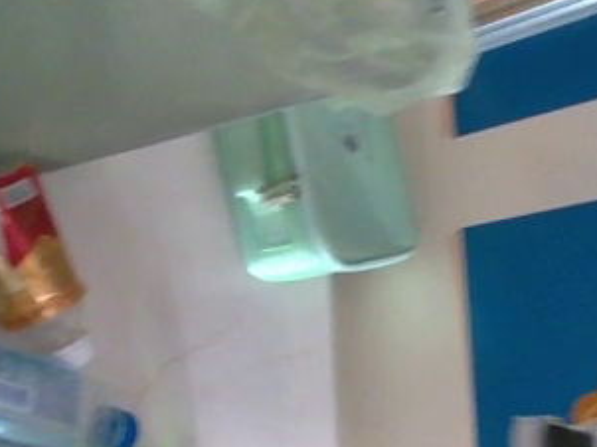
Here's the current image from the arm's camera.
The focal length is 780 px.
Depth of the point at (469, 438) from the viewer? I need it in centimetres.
approximately 80.8 centimetres
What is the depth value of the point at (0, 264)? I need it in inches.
approximately 17.9 inches
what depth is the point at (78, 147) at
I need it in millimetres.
approximately 487 millimetres
